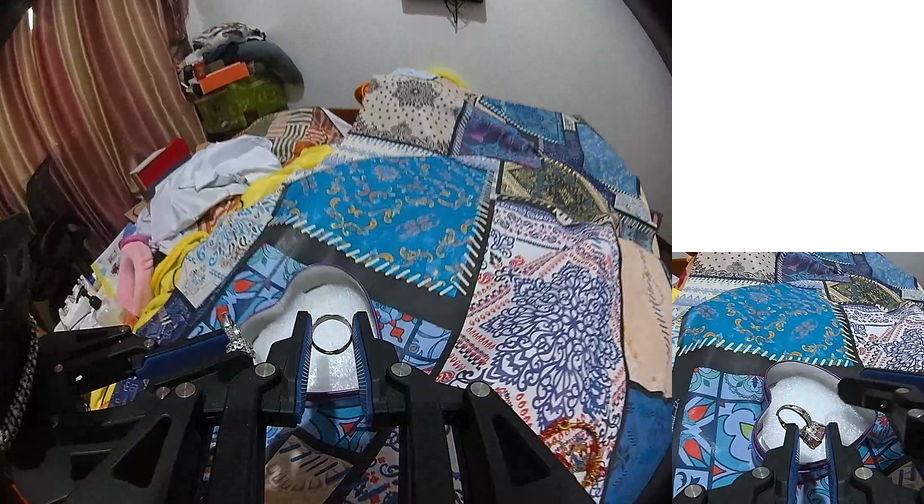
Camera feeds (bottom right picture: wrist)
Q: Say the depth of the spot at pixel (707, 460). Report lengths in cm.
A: It's about 15.8 cm away.
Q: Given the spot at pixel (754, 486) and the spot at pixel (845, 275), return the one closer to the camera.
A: Closer: the spot at pixel (754, 486)
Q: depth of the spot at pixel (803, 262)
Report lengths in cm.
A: Looks like 60.8 cm.
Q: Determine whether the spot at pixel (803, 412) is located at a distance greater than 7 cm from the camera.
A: Yes
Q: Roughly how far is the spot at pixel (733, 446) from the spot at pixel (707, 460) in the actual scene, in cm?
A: It comes to 2.5 cm.
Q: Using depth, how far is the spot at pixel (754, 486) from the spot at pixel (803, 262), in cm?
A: Around 65.9 cm.
